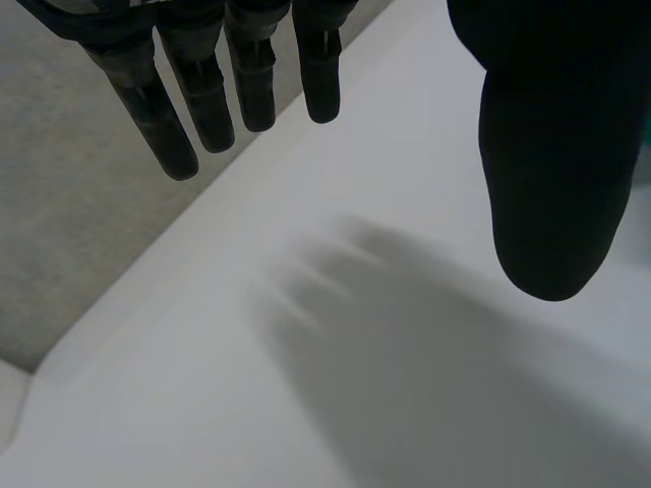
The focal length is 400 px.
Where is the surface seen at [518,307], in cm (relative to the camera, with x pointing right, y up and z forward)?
(7.1, -2.2, 14.6)

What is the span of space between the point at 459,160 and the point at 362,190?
0.07 meters

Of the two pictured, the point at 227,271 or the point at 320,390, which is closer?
the point at 320,390

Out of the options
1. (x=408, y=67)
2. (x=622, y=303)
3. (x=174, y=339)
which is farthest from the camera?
(x=408, y=67)

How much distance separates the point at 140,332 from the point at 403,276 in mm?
266

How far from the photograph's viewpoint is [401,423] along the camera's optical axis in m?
0.14

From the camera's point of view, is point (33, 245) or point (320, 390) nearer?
point (320, 390)

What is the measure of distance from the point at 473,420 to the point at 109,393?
29.1 centimetres

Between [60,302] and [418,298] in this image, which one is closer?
[418,298]

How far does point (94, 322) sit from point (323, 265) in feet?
1.23

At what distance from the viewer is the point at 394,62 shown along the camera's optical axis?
413mm

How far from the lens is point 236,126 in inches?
22.33

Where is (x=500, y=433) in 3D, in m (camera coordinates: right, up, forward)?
(0.054, -0.058, 0.123)

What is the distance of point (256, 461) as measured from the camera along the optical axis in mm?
173

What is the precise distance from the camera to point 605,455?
0.342 feet

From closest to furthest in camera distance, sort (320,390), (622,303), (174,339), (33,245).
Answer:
(622,303) < (320,390) < (174,339) < (33,245)

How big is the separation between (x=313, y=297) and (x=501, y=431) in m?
0.12

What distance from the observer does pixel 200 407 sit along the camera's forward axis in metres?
0.22

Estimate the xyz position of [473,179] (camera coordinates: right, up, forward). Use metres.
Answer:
(0.077, 0.036, 0.209)

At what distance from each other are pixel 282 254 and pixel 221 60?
0.38 m

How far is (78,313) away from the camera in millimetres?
533

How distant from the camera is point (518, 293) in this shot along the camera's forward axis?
15.0cm

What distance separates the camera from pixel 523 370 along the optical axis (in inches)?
5.14
